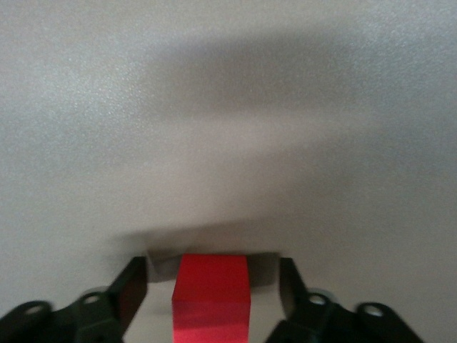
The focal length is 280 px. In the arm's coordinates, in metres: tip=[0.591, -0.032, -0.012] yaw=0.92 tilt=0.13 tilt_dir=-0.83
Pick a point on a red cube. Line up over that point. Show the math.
Red cube: at (212, 293)
Going straight down, the gripper lands at: (213, 279)
Error right in the picture: about 0.003 m
Error up in the picture: about 0.015 m (as if seen from straight overhead; perspective puts the point's pixel below the landing spot)
Picture right, in the arm's axes = (cos(yaw), sin(yaw)) = (cos(0.92), sin(0.92)) = (0.606, 0.796)
Picture up, in the arm's axes = (-sin(yaw), cos(yaw)) = (-0.796, 0.606)
Move = error right * picture right + error up * picture up = 0.003 * (0.606, 0.796) + 0.015 * (-0.796, 0.606) = (-0.010, 0.011) m
Goal = tip + move = (0.591, -0.032) + (-0.010, 0.011) = (0.581, -0.021) m
Distance to move = sqrt((-0.010)^2 + 0.011^2) = 0.015 m
Lined up before moving (within 0.02 m)? 0.015 < 0.02, so yes
